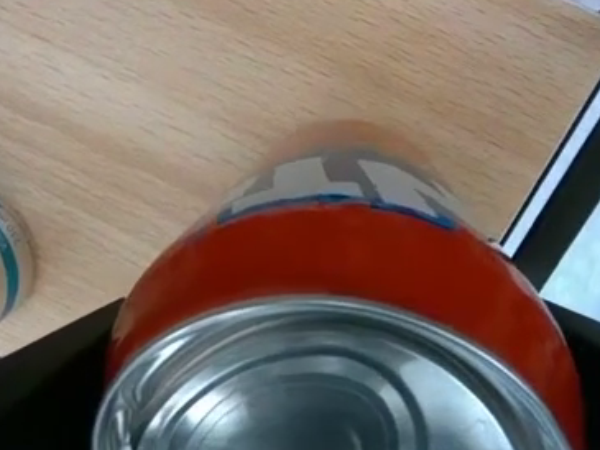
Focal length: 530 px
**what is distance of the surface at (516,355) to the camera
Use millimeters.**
Approximately 70 mm

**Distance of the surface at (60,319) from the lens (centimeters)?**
Approximately 19.6 cm

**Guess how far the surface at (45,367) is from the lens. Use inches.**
Approximately 2.9 in

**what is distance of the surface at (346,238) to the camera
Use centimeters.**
Approximately 7.3 cm

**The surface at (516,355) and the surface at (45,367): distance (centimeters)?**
Approximately 6.4 cm

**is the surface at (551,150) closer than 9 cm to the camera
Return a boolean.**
False

